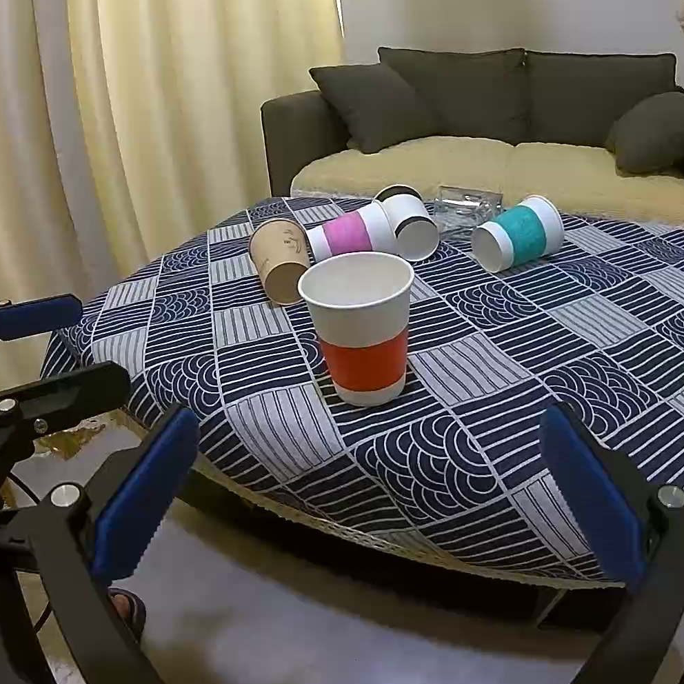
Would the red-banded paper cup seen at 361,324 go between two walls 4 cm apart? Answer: No.
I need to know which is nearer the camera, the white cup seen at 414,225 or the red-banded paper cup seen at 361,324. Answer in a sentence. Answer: Between the white cup seen at 414,225 and the red-banded paper cup seen at 361,324, the one more in the foreground is the red-banded paper cup.
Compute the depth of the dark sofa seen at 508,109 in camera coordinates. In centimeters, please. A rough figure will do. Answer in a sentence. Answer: The distance between the lens and the dark sofa seen at 508,109 is 128 cm.
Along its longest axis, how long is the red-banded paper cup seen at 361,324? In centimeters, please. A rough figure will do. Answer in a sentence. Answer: The longest side of the red-banded paper cup seen at 361,324 is approximately 11 cm.
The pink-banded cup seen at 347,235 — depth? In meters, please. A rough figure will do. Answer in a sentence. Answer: Looking through the camera, the pink-banded cup seen at 347,235 is about 0.46 m away.
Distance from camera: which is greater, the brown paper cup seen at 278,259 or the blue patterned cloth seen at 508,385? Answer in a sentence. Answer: Of the brown paper cup seen at 278,259 and the blue patterned cloth seen at 508,385, the one sitting further away is the brown paper cup.
